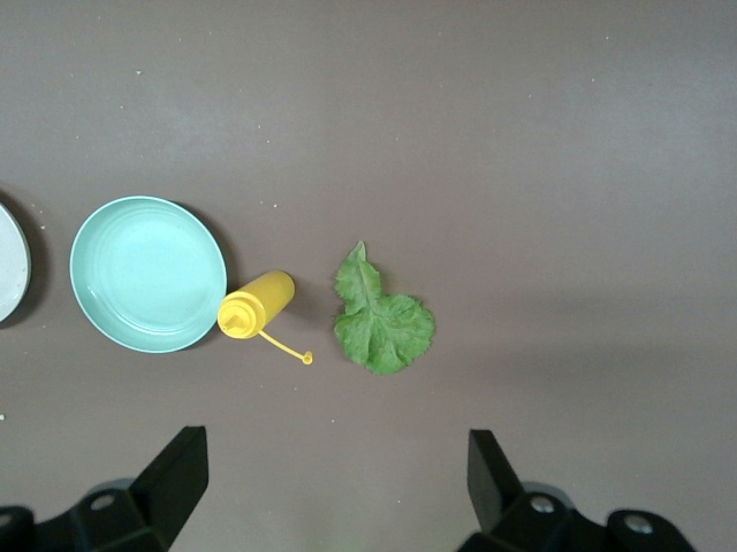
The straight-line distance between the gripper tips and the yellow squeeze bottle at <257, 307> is 28.3 centimeters.
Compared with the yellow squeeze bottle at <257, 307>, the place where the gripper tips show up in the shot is lower.
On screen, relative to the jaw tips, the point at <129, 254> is higher.
